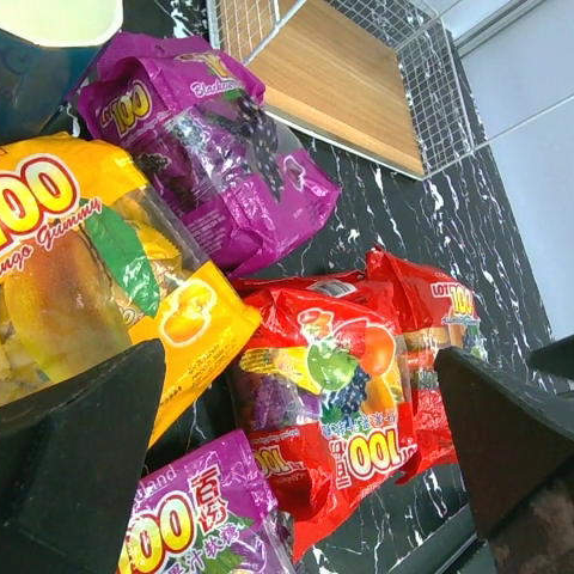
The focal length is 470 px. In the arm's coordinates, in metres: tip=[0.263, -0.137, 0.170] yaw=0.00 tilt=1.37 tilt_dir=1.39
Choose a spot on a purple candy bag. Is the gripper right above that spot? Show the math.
Purple candy bag: pixel (205, 513)
Where the gripper would land: (174, 393)
Error right in the picture ~ 0.040 m
Error up in the picture ~ -0.050 m
Picture right, in the arm's axes = (cos(yaw), sin(yaw)) = (cos(0.00), sin(0.00)) = (1.000, 0.000)
Picture up, in the arm's axes = (-sin(yaw), cos(yaw)) = (0.000, 1.000)
Move = error right * picture right + error up * picture up = 0.040 * (1.000, 0.000) + (-0.050) * (0.000, 1.000) = (0.040, -0.050) m
Target = tip + move = (0.263, -0.137) + (0.040, -0.050) = (0.303, -0.187) m
Length of the move = sqrt(0.040**2 + (-0.050)**2) = 0.064 m
Lined up (within 0.02 m)? 0.064 >= 0.02, so no
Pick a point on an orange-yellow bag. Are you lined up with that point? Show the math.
Orange-yellow bag: pixel (61, 263)
Where the gripper would land: (174, 393)
Error right in the picture ~ -0.055 m
Error up in the picture ~ 0.051 m
Picture right, in the arm's axes = (cos(yaw), sin(yaw)) = (cos(0.00), sin(0.00)) = (1.000, 0.000)
Picture up, in the arm's axes = (-sin(yaw), cos(yaw)) = (0.000, 1.000)
Move = error right * picture right + error up * picture up = -0.055 * (1.000, 0.000) + 0.051 * (0.000, 1.000) = (-0.055, 0.051) m
Target = tip + move = (0.263, -0.137) + (-0.055, 0.051) = (0.208, -0.086) m
Length of the move = sqrt((-0.055)**2 + 0.051**2) = 0.075 m
Lined up (within 0.02 m)? 0.075 >= 0.02, so no
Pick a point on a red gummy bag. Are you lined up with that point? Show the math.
Red gummy bag: pixel (319, 382)
Where the gripper would land: (174, 393)
Error right in the picture ~ 0.110 m
Error up in the picture ~ 0.028 m
Picture right, in the arm's axes = (cos(yaw), sin(yaw)) = (cos(0.00), sin(0.00)) = (1.000, 0.000)
Picture up, in the arm's axes = (-sin(yaw), cos(yaw)) = (0.000, 1.000)
Move = error right * picture right + error up * picture up = 0.110 * (1.000, 0.000) + 0.028 * (0.000, 1.000) = (0.110, 0.028) m
Target = tip + move = (0.263, -0.137) + (0.110, 0.028) = (0.373, -0.109) m
Length of the move = sqrt(0.110**2 + 0.028**2) = 0.114 m
Lined up (within 0.02 m)? 0.114 >= 0.02, so no
